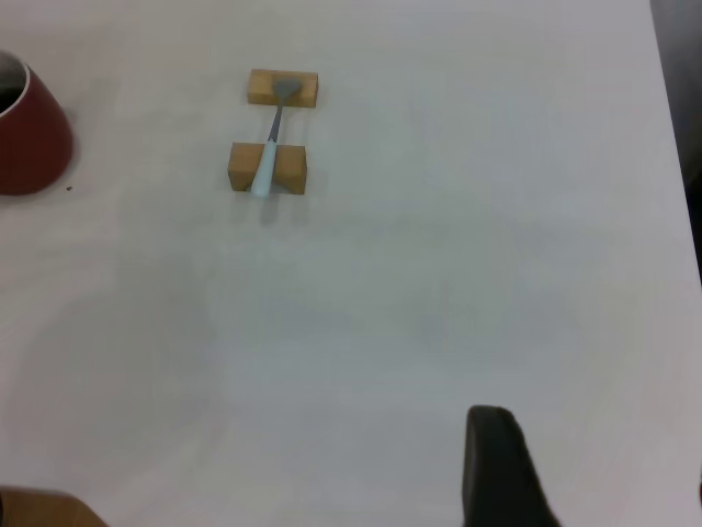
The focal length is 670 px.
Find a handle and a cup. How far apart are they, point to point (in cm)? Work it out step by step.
Handle: pixel (264, 175), depth ≈ 53.8 cm
Cup: pixel (35, 131), depth ≈ 52.5 cm
Offset across the image ≈ 17.9 cm
Depth offset = 53.8 - 52.5 = 1.3 cm
Straight-line distance = √(offset across the image² + depth offset²) = √(17.9² + 1.3²) = 17.9 cm
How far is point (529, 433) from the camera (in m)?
0.468
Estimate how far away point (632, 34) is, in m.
0.658
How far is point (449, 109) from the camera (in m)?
0.611
